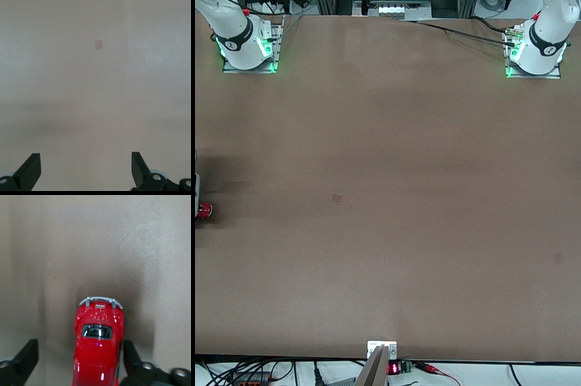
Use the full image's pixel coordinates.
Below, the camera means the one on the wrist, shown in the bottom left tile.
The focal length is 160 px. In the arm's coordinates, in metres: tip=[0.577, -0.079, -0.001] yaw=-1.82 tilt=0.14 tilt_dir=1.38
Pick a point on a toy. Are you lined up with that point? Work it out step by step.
Toy: pixel (98, 353)
Where the gripper would land: (82, 345)
Gap right in the image ≈ 0.021 m
Gap up in the image ≈ 0.017 m, after correcting for the viewing angle (in raw pixels, the point is below the landing spot)
Image right, in the arm's axes = (cos(yaw), sin(yaw)) = (cos(-1.82), sin(-1.82)) = (-0.247, -0.969)
Image up, in the arm's axes = (-sin(yaw), cos(yaw)) = (0.969, -0.247)
Move = gap right × image right + gap up × image up = 0.021 × (-0.247, -0.969) + 0.017 × (0.969, -0.247) = (0.011, -0.025) m
New position = tip + move = (0.577, -0.079) + (0.011, -0.025) = (0.588, -0.104) m
Distance to move = √(0.011² + (-0.025)²) = 0.027 m
Lined up (within 0.02 m)? 0.027 ≥ 0.02, so no
